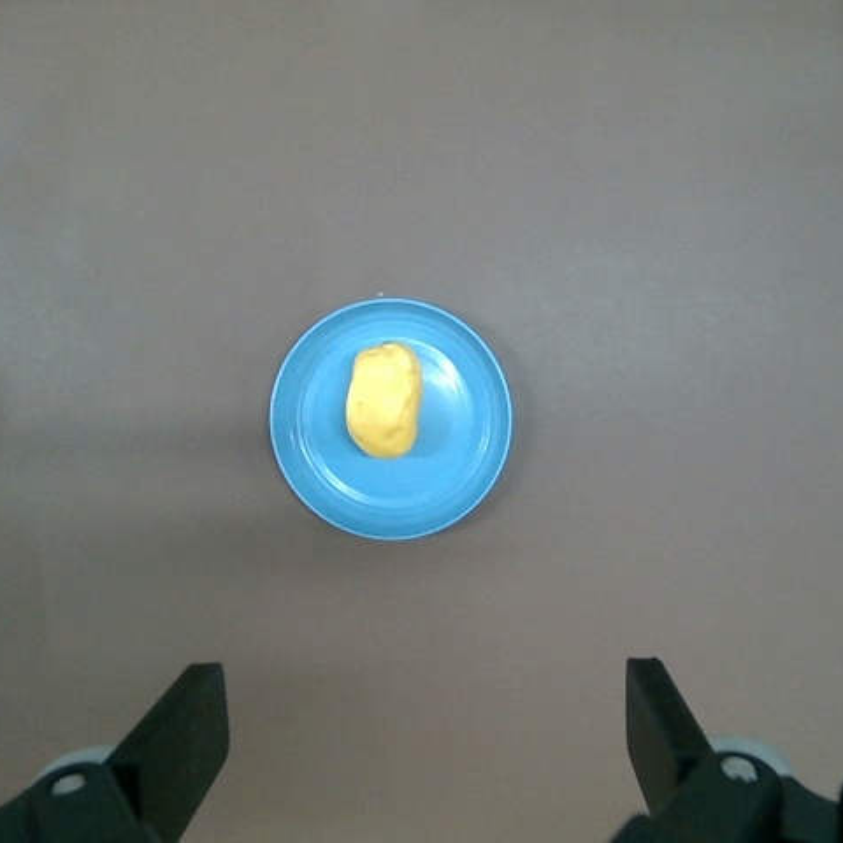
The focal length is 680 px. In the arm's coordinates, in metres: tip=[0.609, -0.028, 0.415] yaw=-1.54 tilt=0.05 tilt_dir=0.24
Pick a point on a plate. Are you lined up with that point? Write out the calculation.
Plate: pixel (471, 441)
Spot straight below the gripper: (458, 462)
Error right in the picture ≈ 0.012 m
Error up in the picture ≈ 0.017 m
Picture right, in the arm's axes = (cos(yaw), sin(yaw)) = (cos(-1.54), sin(-1.54)) = (0.031, -1.000)
Picture up, in the arm's axes = (-sin(yaw), cos(yaw)) = (1.000, 0.031)
Move = error right · picture right + error up · picture up = 0.012 · (0.031, -1.000) + 0.017 · (1.000, 0.031) = (0.017, -0.011) m
Target = tip + move = (0.609, -0.028) + (0.017, -0.011) = (0.626, -0.039) m
Distance to move = √(0.017² + (-0.011)²) = 0.02025 m
Lined up (within 0.02 m)? 0.02025 ≥ 0.02, so no
